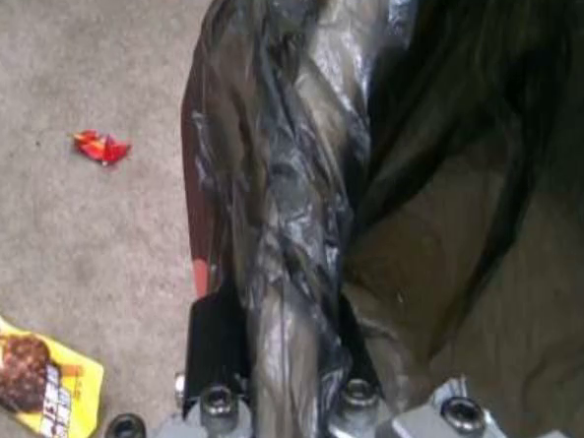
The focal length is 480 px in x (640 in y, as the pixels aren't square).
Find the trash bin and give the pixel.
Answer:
[280, 204]

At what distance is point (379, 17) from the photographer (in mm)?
141

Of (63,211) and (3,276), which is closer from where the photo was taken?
(3,276)

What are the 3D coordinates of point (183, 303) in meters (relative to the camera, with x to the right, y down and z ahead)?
(-0.121, 0.071, 0.532)

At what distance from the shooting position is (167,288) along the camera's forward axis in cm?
53.2

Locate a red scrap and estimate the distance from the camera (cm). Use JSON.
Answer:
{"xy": [101, 147], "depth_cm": 61.0}

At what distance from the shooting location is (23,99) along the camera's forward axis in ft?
1.983

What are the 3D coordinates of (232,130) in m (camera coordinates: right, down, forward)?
(-0.017, -0.018, 0.137)

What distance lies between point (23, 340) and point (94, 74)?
377 millimetres

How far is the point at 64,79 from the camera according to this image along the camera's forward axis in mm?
660

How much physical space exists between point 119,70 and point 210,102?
63.7 centimetres

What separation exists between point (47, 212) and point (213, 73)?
0.454 meters

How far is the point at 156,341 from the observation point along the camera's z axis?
48.9cm

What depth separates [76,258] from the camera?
50.5 centimetres

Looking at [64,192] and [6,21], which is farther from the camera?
[6,21]

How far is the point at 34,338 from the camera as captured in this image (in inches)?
16.05

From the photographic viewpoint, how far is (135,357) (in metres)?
0.468

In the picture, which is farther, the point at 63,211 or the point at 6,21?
the point at 6,21

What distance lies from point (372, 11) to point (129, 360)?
40.0 centimetres
